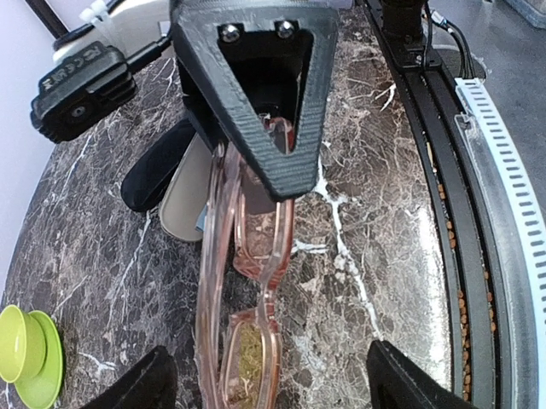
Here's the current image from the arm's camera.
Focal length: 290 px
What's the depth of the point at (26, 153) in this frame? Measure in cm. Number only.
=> 50.4
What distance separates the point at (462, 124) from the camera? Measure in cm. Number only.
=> 28.3
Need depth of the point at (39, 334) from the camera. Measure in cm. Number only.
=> 29.0
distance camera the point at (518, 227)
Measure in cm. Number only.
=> 21.2
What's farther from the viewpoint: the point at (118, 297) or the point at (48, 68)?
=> point at (48, 68)
